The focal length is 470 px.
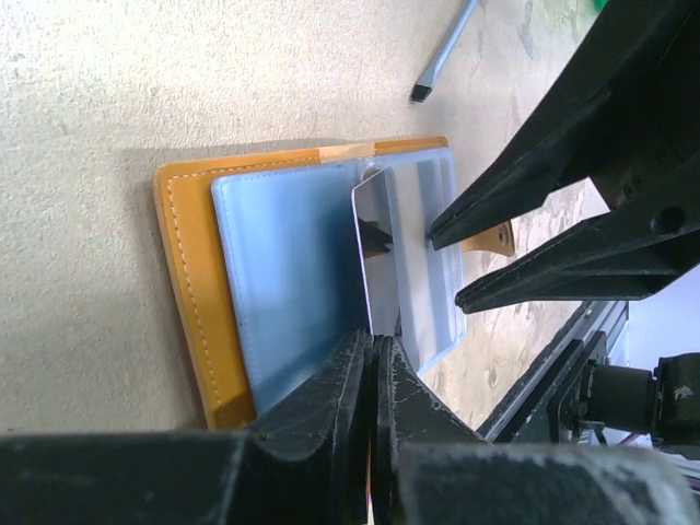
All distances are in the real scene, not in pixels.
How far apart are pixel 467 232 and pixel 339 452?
14.2cm

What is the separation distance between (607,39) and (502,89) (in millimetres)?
166

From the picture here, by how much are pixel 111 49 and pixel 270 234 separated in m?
0.06

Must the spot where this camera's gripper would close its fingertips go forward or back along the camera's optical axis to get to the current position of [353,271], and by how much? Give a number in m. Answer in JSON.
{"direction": "forward", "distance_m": 0.023}

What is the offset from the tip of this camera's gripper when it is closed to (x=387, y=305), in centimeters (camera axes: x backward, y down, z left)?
(-2.3, -1.0, -0.6)

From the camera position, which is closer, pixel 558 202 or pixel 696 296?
pixel 558 202

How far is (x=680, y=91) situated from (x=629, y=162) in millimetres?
37

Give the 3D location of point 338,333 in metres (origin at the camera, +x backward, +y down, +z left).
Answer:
(-0.166, 0.025, 0.004)

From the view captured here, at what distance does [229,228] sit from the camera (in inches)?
5.17

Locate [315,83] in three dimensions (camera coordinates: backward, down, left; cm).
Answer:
(-16.9, -6.4, 1.2)

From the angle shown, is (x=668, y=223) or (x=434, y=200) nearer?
(x=668, y=223)

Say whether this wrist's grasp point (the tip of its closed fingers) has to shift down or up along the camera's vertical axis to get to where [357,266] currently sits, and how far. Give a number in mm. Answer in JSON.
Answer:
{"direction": "up", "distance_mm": 24}

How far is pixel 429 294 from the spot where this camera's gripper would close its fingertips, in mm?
61

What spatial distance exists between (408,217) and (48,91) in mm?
120

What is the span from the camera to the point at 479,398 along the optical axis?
0.945ft

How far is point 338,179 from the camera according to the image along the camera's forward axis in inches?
6.41

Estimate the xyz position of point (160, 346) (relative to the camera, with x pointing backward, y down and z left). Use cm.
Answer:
(-12.9, 2.2, 5.0)

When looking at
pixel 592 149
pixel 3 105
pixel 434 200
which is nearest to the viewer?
pixel 3 105

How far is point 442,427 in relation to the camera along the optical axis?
0.248 ft

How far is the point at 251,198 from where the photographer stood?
0.446 ft

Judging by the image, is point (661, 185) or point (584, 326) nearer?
point (661, 185)

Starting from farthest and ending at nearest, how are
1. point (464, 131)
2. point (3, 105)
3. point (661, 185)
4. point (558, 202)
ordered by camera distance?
point (558, 202), point (464, 131), point (661, 185), point (3, 105)

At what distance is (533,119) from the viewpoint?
6.39 inches

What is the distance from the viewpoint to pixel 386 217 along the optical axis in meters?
0.17

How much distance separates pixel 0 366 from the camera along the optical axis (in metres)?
0.10

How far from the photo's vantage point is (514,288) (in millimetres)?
166

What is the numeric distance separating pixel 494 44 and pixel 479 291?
19.1 centimetres
